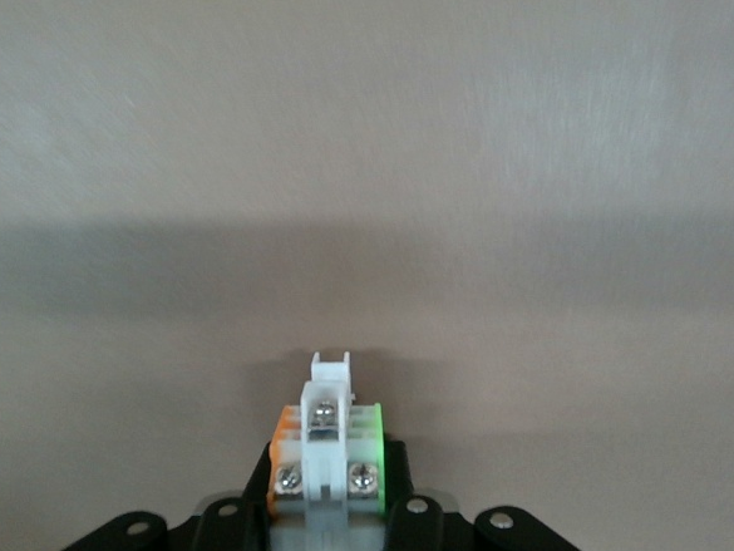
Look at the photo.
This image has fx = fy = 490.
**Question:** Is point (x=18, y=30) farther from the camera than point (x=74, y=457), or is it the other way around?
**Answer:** Point (x=74, y=457)

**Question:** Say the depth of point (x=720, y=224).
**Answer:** 147 mm

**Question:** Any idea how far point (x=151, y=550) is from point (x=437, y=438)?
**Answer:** 91 mm

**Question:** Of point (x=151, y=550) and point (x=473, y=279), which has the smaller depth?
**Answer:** Point (x=151, y=550)

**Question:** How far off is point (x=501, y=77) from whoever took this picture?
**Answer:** 140 mm

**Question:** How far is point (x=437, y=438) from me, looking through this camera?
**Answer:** 160 mm

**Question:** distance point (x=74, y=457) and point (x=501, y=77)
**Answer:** 183 mm

